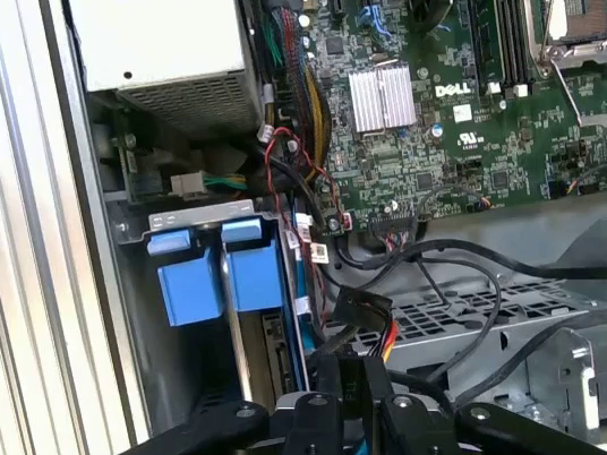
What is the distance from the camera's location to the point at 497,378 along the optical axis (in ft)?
0.81

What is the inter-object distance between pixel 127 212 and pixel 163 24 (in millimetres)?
79

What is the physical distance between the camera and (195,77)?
7.06 inches

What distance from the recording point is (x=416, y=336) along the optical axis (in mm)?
265

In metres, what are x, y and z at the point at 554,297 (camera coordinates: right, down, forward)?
(0.165, 0.046, 0.286)

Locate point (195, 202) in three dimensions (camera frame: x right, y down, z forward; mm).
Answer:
(-59, -14, 246)

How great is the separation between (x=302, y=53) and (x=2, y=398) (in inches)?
13.42

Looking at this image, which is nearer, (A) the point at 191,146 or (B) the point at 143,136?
(B) the point at 143,136

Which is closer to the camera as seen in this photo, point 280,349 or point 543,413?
point 280,349

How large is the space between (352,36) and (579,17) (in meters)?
0.17

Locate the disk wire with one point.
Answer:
(353,309)

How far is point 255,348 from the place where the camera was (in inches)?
7.89

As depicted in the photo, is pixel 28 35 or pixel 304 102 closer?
pixel 304 102

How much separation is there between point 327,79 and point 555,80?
17.1cm

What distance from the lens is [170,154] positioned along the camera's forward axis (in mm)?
246

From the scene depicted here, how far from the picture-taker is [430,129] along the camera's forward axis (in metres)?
0.33

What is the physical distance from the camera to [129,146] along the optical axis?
204 mm

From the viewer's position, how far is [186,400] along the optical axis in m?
0.25
